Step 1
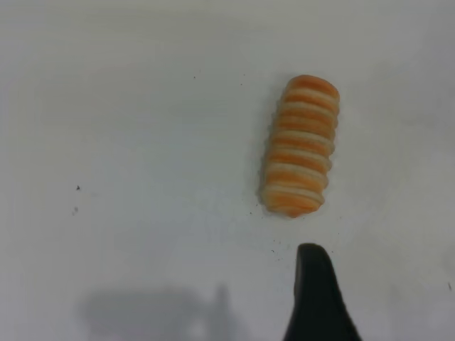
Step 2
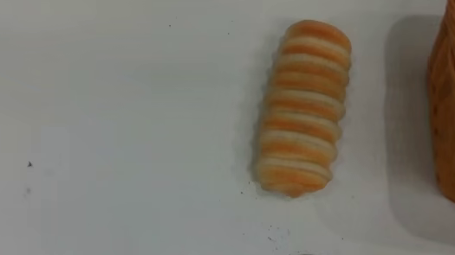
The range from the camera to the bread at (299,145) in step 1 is 0.416 m.
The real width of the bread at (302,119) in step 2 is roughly 0.066 m.
